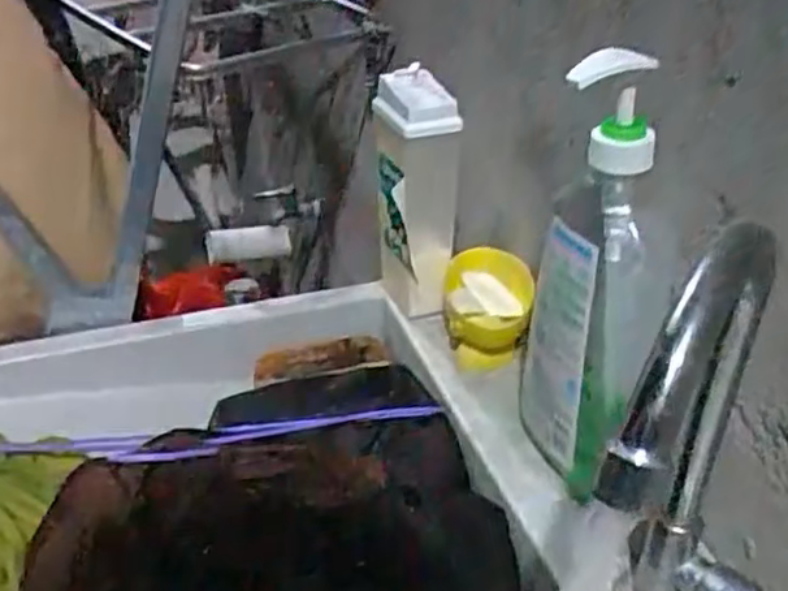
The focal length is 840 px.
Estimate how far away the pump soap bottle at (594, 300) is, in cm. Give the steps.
Endpoints: (639, 52), (569, 493)
Real span ≈ 25.8 cm
Apparent span = √((639 − 569)² + (493 − 52)²) = 447 px
Distance from the camera = focal length × real span / apparent span = 840 × 25.8 / 447 = 48.5 cm
